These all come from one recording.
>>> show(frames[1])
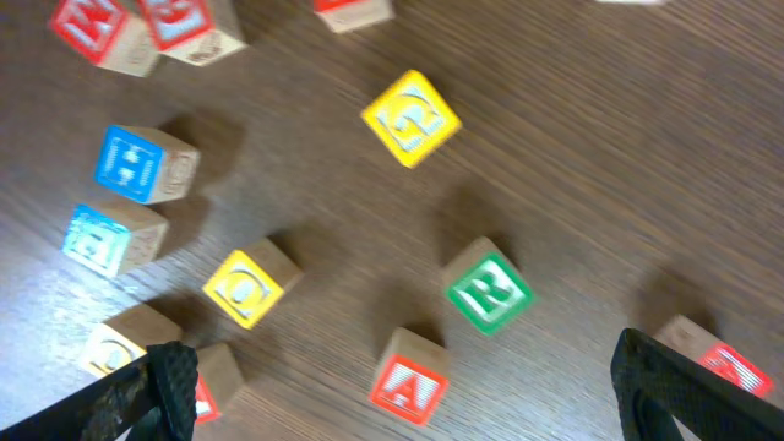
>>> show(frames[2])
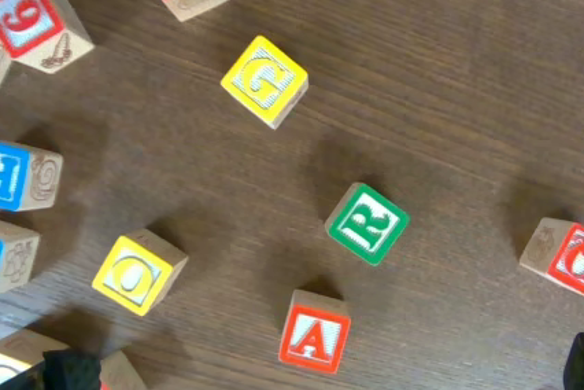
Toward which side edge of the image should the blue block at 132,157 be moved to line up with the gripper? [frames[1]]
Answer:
Right.
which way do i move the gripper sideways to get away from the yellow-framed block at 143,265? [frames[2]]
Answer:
Right.
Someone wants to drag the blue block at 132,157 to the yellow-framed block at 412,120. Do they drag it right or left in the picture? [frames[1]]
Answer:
Right.
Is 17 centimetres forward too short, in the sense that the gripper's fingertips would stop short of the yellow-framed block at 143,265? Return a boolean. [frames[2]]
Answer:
False
